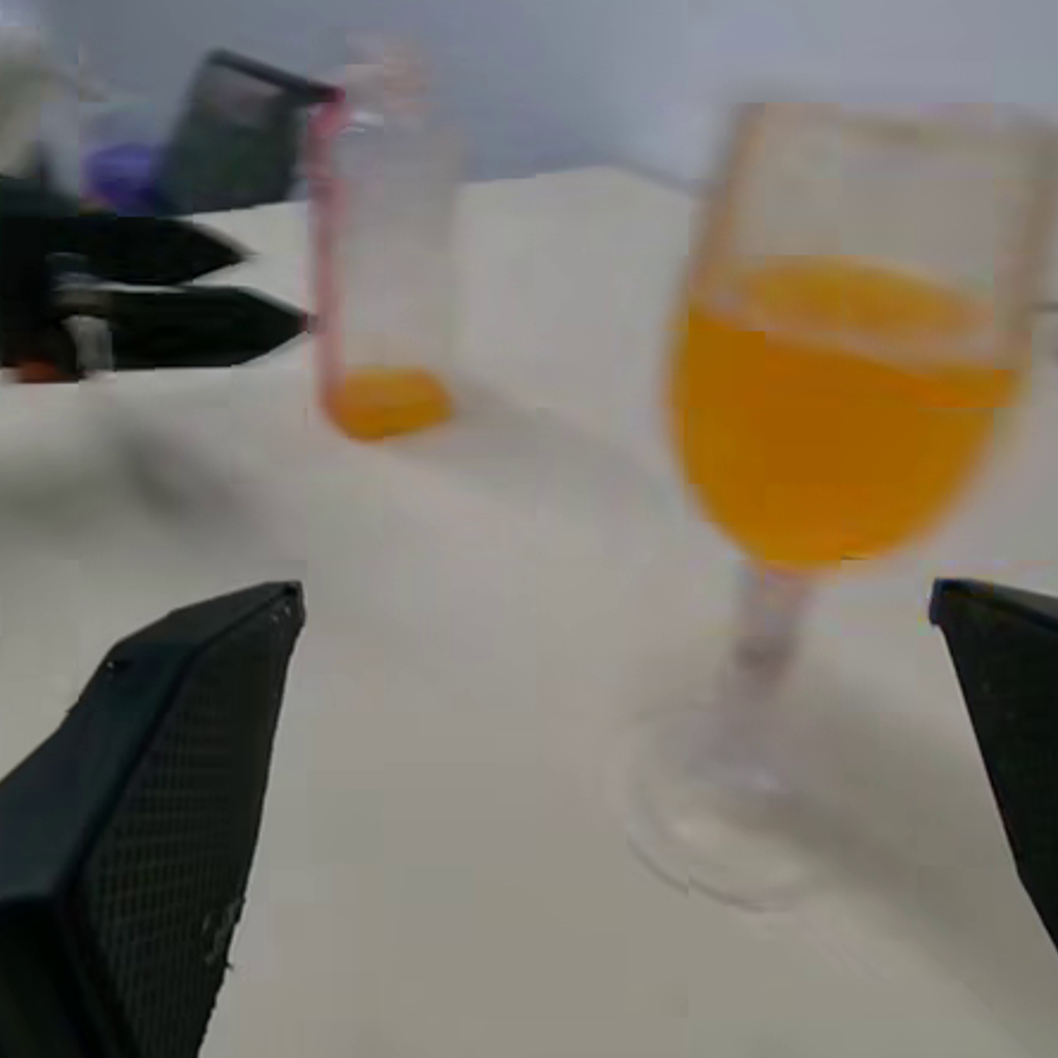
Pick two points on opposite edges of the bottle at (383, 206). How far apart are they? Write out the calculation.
True span: about 15.8 cm
Opposite edges: (383, 48), (383, 437)
Span in the image = 437 - 48 = 389 px
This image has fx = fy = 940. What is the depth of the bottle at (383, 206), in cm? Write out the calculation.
Depth = focal length * true span / span in the image = 940 * 15.8 / 389 = 38.2 cm
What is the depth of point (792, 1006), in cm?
20.7
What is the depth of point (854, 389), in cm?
16.7
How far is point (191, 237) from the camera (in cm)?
37.3
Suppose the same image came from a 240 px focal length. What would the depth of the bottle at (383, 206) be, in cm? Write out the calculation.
Depth = focal length * true span / span in the image = 240 * 15.8 / 389 = 9.7 cm
